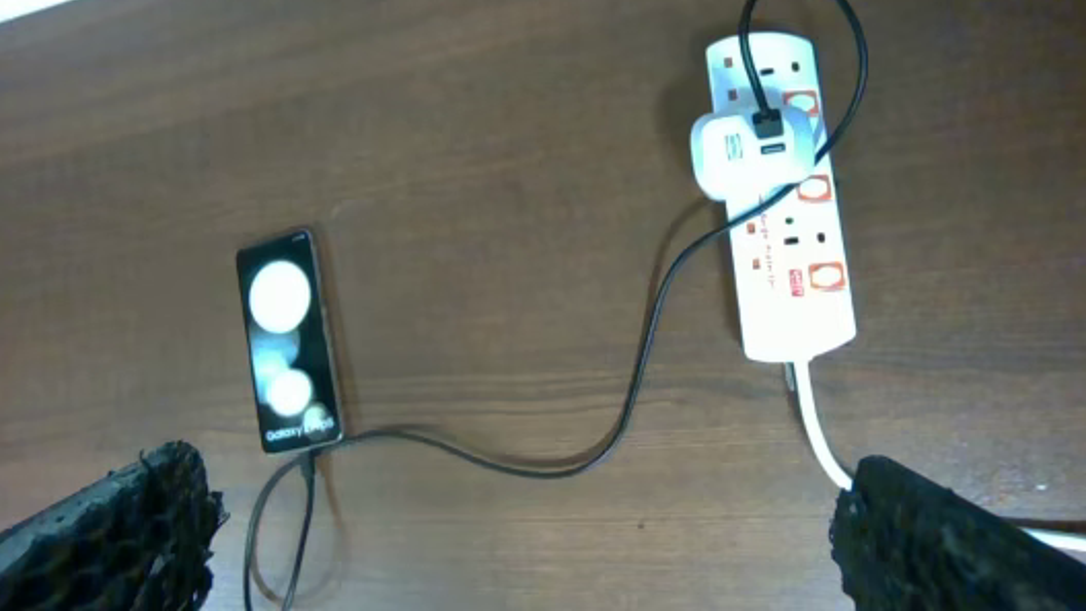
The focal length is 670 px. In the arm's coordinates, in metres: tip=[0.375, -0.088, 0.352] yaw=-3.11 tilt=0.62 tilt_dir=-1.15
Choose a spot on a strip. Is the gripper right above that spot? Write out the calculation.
Strip: pixel (797, 252)
Where the gripper would land: (679, 368)
Error right in the picture ≈ 0.074 m
Error up in the picture ≈ 0.072 m
Picture right, in the arm's axes = (cos(yaw), sin(yaw)) = (cos(-3.11), sin(-3.11)) = (-1.000, -0.032)
Picture up, in the arm's axes = (-sin(yaw), cos(yaw)) = (0.032, -1.000)
Move = error right × picture right + error up × picture up = 0.074 × (-1.000, -0.032) + 0.072 × (0.032, -1.000) = (-0.072, -0.074) m
Target = tip + move = (0.375, -0.088) + (-0.072, -0.074) = (0.303, -0.162) m
Length of the move = √((-0.072)² + (-0.074)²) = 0.103 m
Lined up (within 0.02 m)? 0.103 ≥ 0.02, so no
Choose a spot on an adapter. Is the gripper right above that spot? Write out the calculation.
Adapter: pixel (729, 149)
Where the gripper would land: (679, 368)
Error right in the picture ≈ 0.036 m
Error up in the picture ≈ 0.129 m
Picture right, in the arm's axes = (cos(yaw), sin(yaw)) = (cos(-3.11), sin(-3.11)) = (-1.000, -0.032)
Picture up, in the arm's axes = (-sin(yaw), cos(yaw)) = (0.032, -1.000)
Move = error right × picture right + error up × picture up = 0.036 × (-1.000, -0.032) + 0.129 × (0.032, -1.000) = (-0.032, -0.130) m
Target = tip + move = (0.375, -0.088) + (-0.032, -0.130) = (0.343, -0.218) m
Length of the move = √((-0.032)² + (-0.130)²) = 0.134 m
Lined up (within 0.02 m)? 0.134 ≥ 0.02, so no
